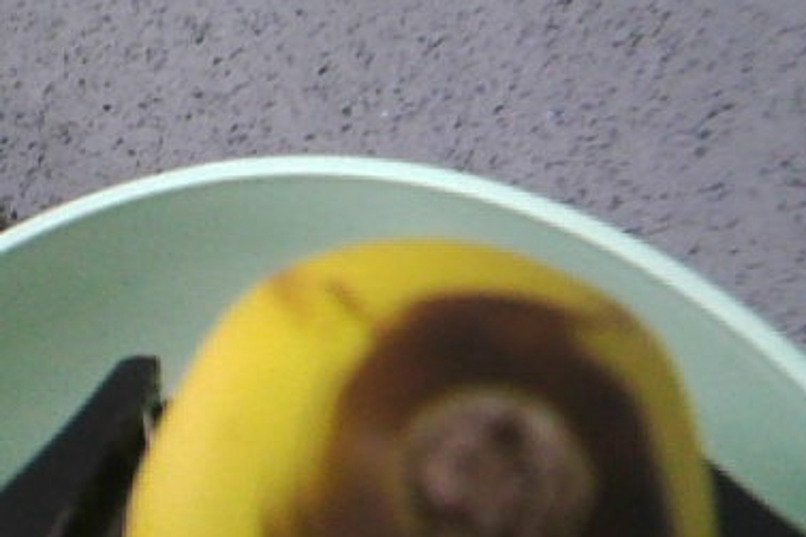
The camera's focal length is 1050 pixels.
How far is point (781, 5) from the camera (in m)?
0.28
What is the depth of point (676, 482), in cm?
7.8
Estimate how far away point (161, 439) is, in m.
0.08
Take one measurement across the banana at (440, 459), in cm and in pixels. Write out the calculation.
Real size ≈ 4.4 cm
Edges: (146, 459), (702, 459)
Apparent size = 702 - 146 = 556 px
